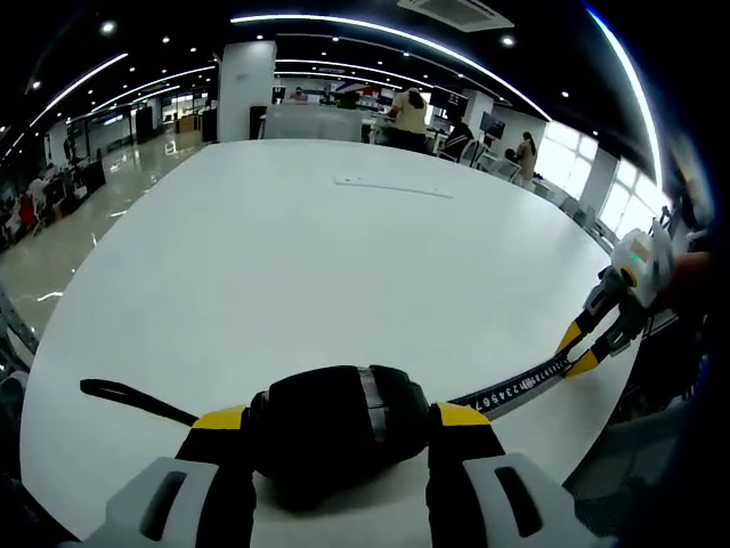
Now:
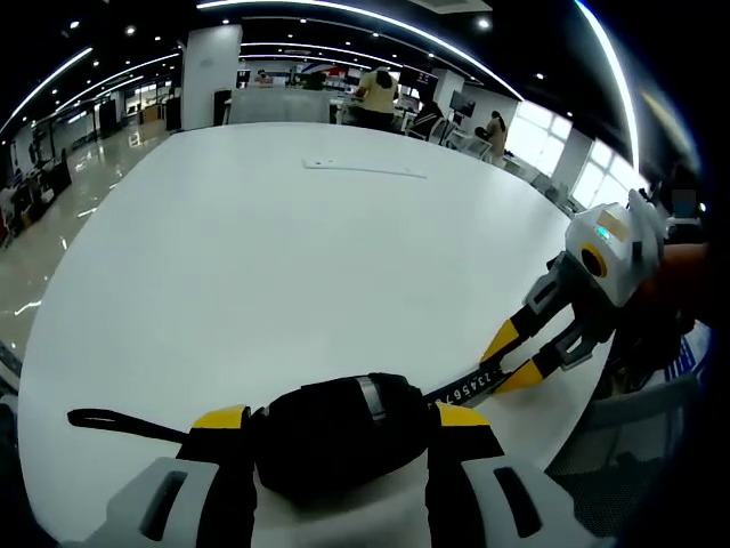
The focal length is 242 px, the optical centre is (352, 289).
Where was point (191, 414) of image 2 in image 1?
[200, 405]
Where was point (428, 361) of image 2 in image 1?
[445, 375]
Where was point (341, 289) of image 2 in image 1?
[364, 299]
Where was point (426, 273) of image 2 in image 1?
[449, 289]
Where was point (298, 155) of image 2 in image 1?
[330, 172]
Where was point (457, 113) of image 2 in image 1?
[488, 135]
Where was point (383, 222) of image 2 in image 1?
[410, 238]
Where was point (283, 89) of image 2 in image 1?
[317, 107]
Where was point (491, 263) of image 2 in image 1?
[515, 282]
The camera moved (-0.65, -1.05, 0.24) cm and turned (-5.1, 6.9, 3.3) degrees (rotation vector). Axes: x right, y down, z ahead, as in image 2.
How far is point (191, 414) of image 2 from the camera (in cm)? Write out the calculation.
In image 1: (200, 405)
Lens distortion: too large to triangulate
Depth ≈ 12.6 cm
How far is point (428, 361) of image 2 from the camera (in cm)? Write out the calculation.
In image 1: (445, 375)
Lens distortion: too large to triangulate
Depth ≈ 19.0 cm
